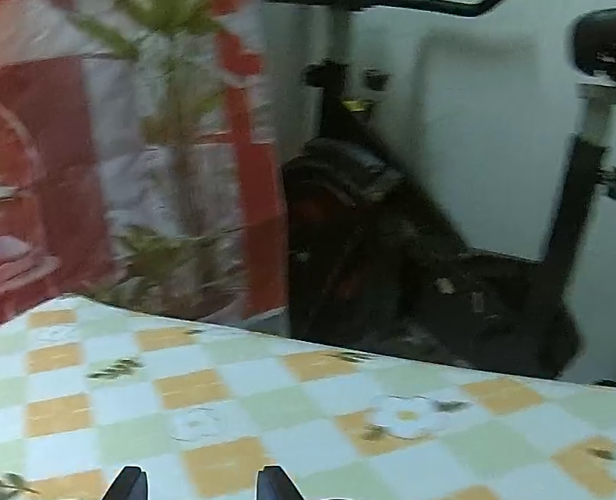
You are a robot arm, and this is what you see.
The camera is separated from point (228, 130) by 1.130 meters.
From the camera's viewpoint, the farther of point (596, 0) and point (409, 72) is point (409, 72).
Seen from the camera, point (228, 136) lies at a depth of 1.133 meters.
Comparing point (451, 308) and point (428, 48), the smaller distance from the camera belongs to point (451, 308).
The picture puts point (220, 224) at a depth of 1.153 meters.
